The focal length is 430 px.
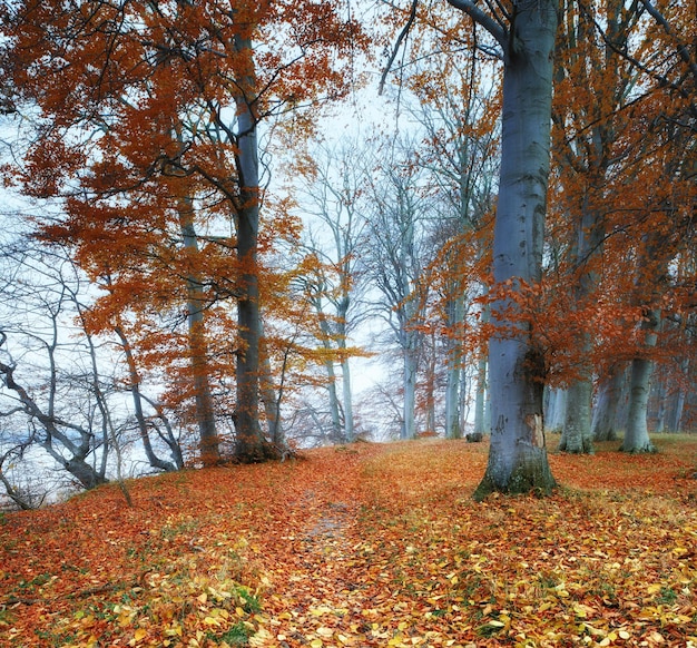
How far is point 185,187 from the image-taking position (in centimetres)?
870

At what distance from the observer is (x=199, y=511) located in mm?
5770

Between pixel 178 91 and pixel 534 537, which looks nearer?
pixel 534 537

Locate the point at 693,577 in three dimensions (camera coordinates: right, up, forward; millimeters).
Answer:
(2245, -1650, 2771)

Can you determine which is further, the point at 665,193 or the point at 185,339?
the point at 185,339

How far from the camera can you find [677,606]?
8.27 feet

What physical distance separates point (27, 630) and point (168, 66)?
8561mm

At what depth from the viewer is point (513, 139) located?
208 inches

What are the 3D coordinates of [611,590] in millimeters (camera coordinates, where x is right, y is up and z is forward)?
(1725, -1747, 2787)

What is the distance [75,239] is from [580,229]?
10.6 meters

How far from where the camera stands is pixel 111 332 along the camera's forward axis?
9.79 metres

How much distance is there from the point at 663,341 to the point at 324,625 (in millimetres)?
14087

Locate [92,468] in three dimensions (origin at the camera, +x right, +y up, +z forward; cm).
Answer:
(-643, -363, 1070)

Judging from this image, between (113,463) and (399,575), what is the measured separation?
25.6ft

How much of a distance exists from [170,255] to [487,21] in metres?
6.87

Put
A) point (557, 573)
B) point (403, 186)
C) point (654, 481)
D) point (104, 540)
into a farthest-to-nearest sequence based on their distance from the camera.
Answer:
point (403, 186) → point (654, 481) → point (104, 540) → point (557, 573)

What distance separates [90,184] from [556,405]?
1798 cm

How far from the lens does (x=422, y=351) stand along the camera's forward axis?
2105 centimetres

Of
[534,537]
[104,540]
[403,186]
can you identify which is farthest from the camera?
[403,186]

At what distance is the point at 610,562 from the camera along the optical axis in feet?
10.5

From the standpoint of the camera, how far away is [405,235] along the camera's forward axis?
17.5 meters

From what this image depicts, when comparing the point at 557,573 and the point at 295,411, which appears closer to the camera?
the point at 557,573

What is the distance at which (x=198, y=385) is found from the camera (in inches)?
388
